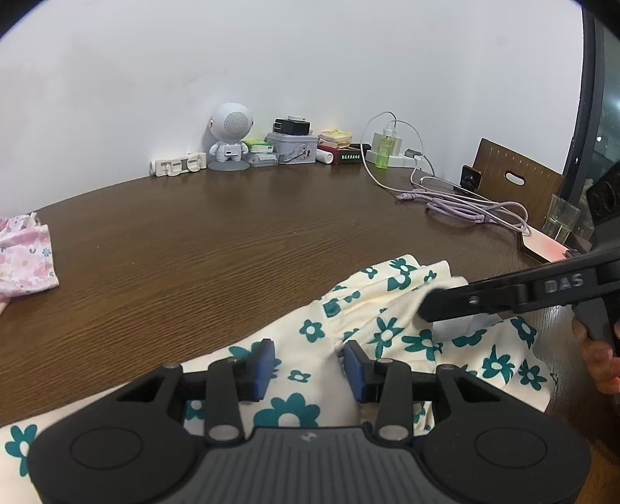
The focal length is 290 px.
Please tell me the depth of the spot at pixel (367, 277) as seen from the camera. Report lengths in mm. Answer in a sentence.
The estimated depth of the spot at pixel (367, 277) from the camera is 224 mm.
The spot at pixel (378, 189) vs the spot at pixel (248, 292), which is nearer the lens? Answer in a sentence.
Depth-wise, of the spot at pixel (378, 189) and the spot at pixel (248, 292), the nearer is the spot at pixel (248, 292).
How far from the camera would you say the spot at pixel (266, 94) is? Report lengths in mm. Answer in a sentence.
In this image, the depth of the spot at pixel (266, 94) is roughly 535 mm.
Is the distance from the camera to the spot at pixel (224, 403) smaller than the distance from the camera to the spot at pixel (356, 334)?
Yes
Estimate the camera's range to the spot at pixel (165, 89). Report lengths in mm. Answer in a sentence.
The estimated depth of the spot at pixel (165, 89) from the camera is 392 mm.
